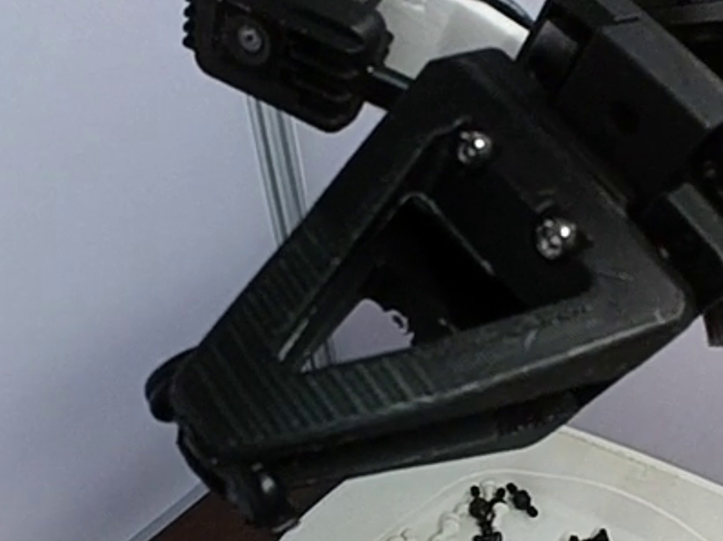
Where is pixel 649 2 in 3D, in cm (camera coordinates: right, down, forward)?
(7.7, -7.5, 14.5)

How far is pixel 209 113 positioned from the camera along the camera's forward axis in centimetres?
61.4

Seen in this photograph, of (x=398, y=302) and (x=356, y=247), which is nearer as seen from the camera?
(x=356, y=247)

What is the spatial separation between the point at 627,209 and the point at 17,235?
1.634 feet

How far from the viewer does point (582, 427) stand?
570mm

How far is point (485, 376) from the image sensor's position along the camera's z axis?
0.085 metres

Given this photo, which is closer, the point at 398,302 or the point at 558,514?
the point at 398,302

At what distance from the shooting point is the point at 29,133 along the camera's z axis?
46.4cm

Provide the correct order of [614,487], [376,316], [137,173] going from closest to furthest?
[614,487] < [137,173] < [376,316]

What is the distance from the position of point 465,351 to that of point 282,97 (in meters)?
0.099

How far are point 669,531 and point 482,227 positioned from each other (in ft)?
1.462

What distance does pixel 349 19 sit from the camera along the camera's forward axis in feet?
0.446

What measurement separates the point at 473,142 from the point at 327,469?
2.35 inches

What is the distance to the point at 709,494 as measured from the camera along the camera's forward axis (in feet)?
1.282

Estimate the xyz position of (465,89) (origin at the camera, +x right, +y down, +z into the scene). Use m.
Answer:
(0.019, -0.033, 0.108)

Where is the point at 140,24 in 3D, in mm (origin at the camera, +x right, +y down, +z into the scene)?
(-212, -241, 536)

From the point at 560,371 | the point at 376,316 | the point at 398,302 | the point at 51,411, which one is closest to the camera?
the point at 560,371

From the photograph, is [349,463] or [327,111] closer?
[349,463]

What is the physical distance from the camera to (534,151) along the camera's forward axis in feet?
0.334

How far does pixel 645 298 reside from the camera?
9.0 cm

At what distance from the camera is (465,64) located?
11.0 cm

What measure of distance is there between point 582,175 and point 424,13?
0.068 metres

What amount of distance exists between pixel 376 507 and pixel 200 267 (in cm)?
30.3
